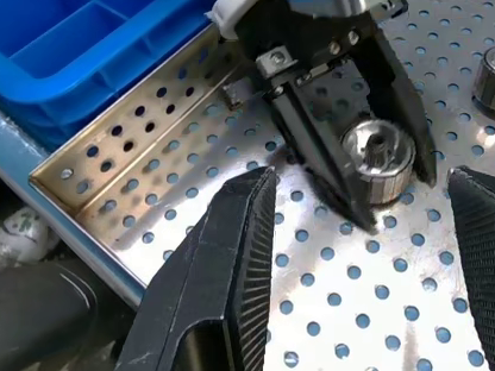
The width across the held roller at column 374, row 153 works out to 2.9 centimetres.
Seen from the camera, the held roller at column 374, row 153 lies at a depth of 22.6 centimetres.
